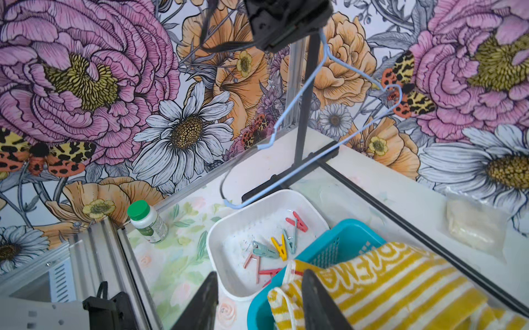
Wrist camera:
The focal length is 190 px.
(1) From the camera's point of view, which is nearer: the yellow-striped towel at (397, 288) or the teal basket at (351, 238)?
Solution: yellow-striped towel
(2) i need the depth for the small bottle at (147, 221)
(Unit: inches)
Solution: 15.4
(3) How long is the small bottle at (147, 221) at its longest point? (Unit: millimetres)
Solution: 106
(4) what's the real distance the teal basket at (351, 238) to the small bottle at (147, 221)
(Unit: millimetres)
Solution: 416
